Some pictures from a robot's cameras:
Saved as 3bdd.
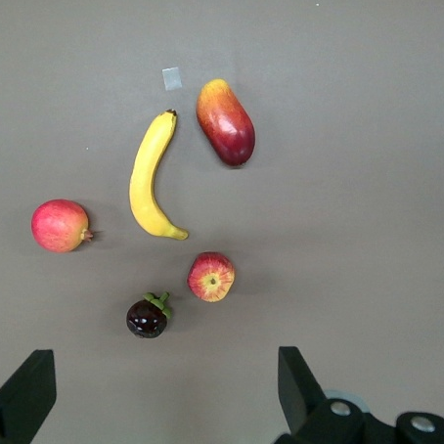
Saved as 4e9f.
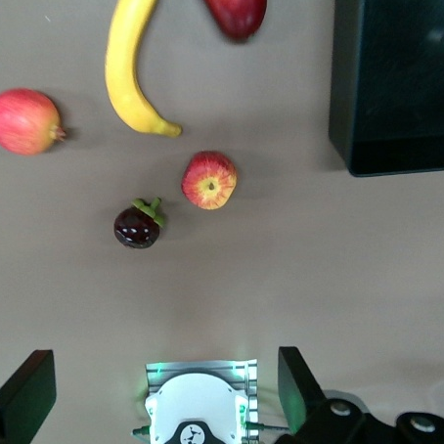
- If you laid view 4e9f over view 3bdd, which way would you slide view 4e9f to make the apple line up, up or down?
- down
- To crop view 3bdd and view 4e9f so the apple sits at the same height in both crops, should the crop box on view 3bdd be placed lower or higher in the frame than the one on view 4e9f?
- lower
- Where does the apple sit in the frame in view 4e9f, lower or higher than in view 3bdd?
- higher
